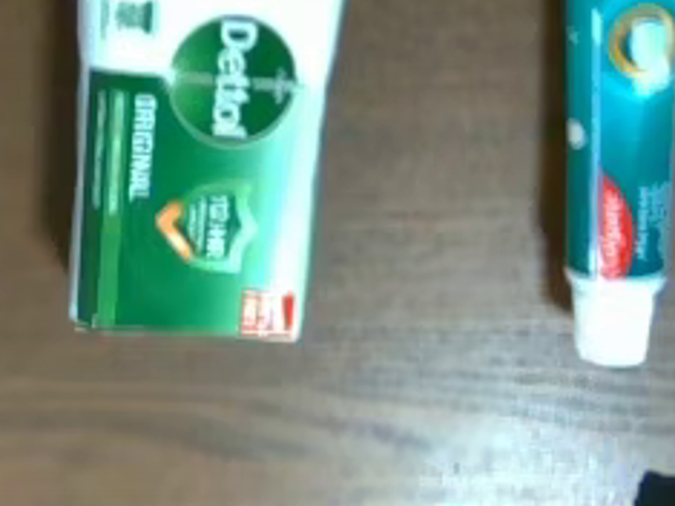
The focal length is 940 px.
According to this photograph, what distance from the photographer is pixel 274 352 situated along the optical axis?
0.254 meters

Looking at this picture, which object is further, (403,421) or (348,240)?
(403,421)

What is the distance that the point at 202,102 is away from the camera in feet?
0.654

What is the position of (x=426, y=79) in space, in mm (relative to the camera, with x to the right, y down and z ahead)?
(20, -42, 234)

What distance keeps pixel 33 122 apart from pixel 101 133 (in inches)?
1.34

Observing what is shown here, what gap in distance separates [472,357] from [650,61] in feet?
0.288

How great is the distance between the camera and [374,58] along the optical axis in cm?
23.0

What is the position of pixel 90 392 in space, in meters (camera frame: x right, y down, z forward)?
(-0.068, 0.038, 0.251)

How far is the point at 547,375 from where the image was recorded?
0.267 meters

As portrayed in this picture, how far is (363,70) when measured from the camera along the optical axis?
231 millimetres

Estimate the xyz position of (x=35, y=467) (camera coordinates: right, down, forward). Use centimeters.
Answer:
(-8.5, 6.1, 25.7)

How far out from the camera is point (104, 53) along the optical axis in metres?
0.193

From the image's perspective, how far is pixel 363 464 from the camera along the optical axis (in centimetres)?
27.0

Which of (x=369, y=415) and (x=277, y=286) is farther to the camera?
(x=369, y=415)

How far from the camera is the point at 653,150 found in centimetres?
22.7

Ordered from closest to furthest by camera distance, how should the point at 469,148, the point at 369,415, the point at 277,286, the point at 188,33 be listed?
1. the point at 188,33
2. the point at 277,286
3. the point at 469,148
4. the point at 369,415

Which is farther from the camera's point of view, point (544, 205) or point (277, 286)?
point (544, 205)

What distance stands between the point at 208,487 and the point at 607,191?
0.431ft

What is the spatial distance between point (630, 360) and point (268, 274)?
92mm

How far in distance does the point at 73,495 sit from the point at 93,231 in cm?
9.4

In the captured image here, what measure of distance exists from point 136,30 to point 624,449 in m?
0.177

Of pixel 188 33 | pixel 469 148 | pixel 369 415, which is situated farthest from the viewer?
pixel 369 415

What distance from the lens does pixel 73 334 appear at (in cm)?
24.4
